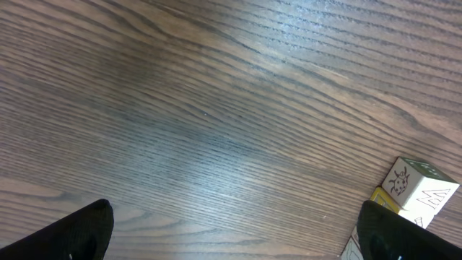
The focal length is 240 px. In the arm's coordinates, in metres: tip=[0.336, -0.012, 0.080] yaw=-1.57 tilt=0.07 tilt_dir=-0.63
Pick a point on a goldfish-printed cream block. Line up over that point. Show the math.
Goldfish-printed cream block: pixel (421, 188)
Going straight down, the gripper lands at: (225, 129)
Offset right in the picture ~ 0.141 m
Offset up in the picture ~ -0.033 m
Picture right, in the arm's axes = (cos(yaw), sin(yaw)) = (cos(-1.57), sin(-1.57)) = (0.001, -1.000)
Picture up, in the arm's axes = (-sin(yaw), cos(yaw)) = (1.000, 0.001)
Move = offset right * picture right + offset up * picture up = 0.141 * (0.001, -1.000) + (-0.033) * (1.000, 0.001) = (-0.033, -0.141) m
New position = tip + move = (0.336, -0.012) + (-0.033, -0.141) = (0.303, -0.153) m
Distance to move = sqrt((-0.033)**2 + (-0.141)**2) = 0.145 m
Lined up already (within 0.02 m)? 0.145 >= 0.02, so no
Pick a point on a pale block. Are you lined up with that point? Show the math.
Pale block: pixel (417, 217)
Going straight down, the gripper lands at: (225, 129)
Offset right in the picture ~ 0.148 m
Offset up in the picture ~ -0.061 m
Picture right, in the arm's axes = (cos(yaw), sin(yaw)) = (cos(-1.57), sin(-1.57)) = (0.001, -1.000)
Picture up, in the arm's axes = (-sin(yaw), cos(yaw)) = (1.000, 0.001)
Move = offset right * picture right + offset up * picture up = 0.148 * (0.001, -1.000) + (-0.061) * (1.000, 0.001) = (-0.061, -0.148) m
New position = tip + move = (0.336, -0.012) + (-0.061, -0.148) = (0.275, -0.160) m
Distance to move = sqrt((-0.061)**2 + (-0.148)**2) = 0.160 m
Lined up (within 0.02 m)? 0.160 >= 0.02, so no
